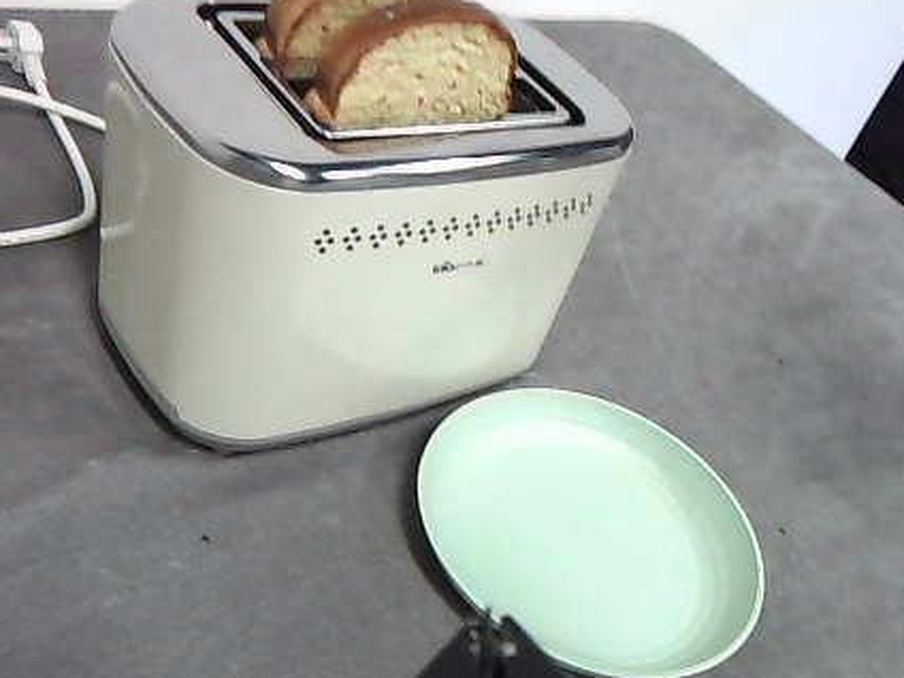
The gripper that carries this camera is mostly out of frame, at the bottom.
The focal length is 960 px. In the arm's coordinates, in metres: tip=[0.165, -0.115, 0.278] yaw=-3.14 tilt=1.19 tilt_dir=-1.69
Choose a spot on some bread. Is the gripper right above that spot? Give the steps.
Bread: at (416, 62)
Going straight down, the gripper lands: below the picture
Gap right in the picture ~ -0.015 m
Gap up in the picture ~ 0.340 m
Picture right, in the arm's axes = (cos(yaw), sin(yaw)) = (cos(-3.14), sin(-3.14)) = (-1.000, -0.002)
Picture up, in the arm's axes = (-sin(yaw), cos(yaw)) = (0.002, -1.000)
Move = gap right * picture right + gap up * picture up = -0.015 * (-1.000, -0.002) + 0.340 * (0.002, -1.000) = (0.016, -0.340) m
Goal = tip + move = (0.165, -0.115) + (0.016, -0.340) = (0.181, -0.455) m
Distance to move = sqrt(0.016**2 + (-0.340)**2) = 0.340 m
Lined up (within 0.02 m)? 0.340 >= 0.02, so no
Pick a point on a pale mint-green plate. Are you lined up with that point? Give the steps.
Pale mint-green plate: at (576, 521)
Going straight down, the gripper lands: below the picture
Gap right in the picture ~ 0.127 m
Gap up in the picture ~ 0.291 m
Picture right, in the arm's axes = (cos(yaw), sin(yaw)) = (cos(-3.14), sin(-3.14)) = (-1.000, -0.002)
Picture up, in the arm's axes = (-sin(yaw), cos(yaw)) = (0.002, -1.000)
Move = gap right * picture right + gap up * picture up = 0.127 * (-1.000, -0.002) + 0.291 * (0.002, -1.000) = (-0.126, -0.291) m
Goal = tip + move = (0.165, -0.115) + (-0.126, -0.291) = (0.039, -0.406) m
Distance to move = sqrt((-0.126)**2 + (-0.291)**2) = 0.317 m
Lined up (within 0.02 m)? 0.317 >= 0.02, so no
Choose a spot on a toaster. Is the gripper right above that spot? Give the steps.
Toaster: at (312, 280)
Going straight down, the gripper lands: below the picture
Gap right in the picture ~ -0.041 m
Gap up in the picture ~ 0.284 m
Picture right, in the arm's axes = (cos(yaw), sin(yaw)) = (cos(-3.14), sin(-3.14)) = (-1.000, -0.002)
Picture up, in the arm's axes = (-sin(yaw), cos(yaw)) = (0.002, -1.000)
Move = gap right * picture right + gap up * picture up = -0.041 * (-1.000, -0.002) + 0.284 * (0.002, -1.000) = (0.042, -0.284) m
Goal = tip + move = (0.165, -0.115) + (0.042, -0.284) = (0.207, -0.399) m
Distance to move = sqrt(0.042**2 + (-0.284)**2) = 0.287 m
Lined up (within 0.02 m)? 0.287 >= 0.02, so no
